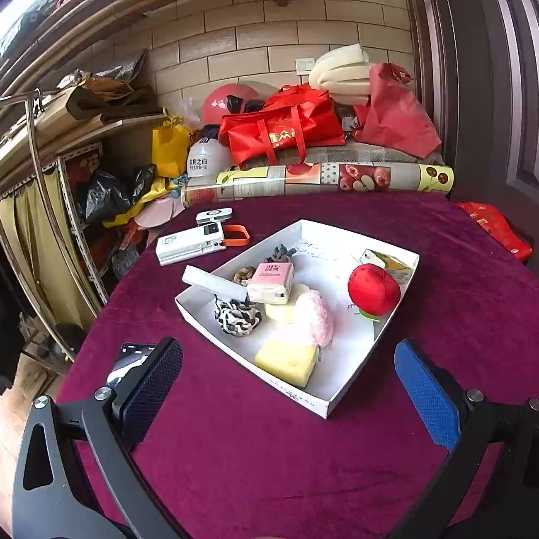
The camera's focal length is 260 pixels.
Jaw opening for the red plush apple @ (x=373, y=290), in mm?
68

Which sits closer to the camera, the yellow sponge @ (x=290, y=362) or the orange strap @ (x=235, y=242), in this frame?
yellow sponge

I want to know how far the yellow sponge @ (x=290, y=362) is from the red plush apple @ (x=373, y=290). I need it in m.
0.127

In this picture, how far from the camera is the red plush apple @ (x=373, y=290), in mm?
291

